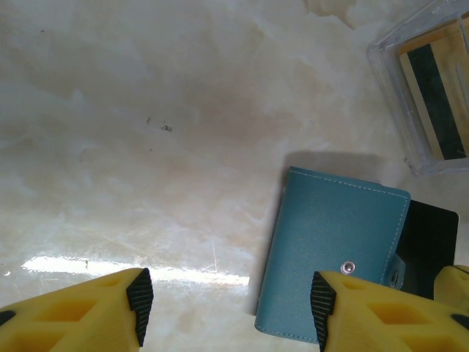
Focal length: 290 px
Query: Relative to the black card seen at (432, 246), is a rightward gripper move in the camera view a move away from or toward it?
Result: toward
Query: Is a left pan the correct fix for the card holder seen at (333, 249) being off-centre?
Result: no
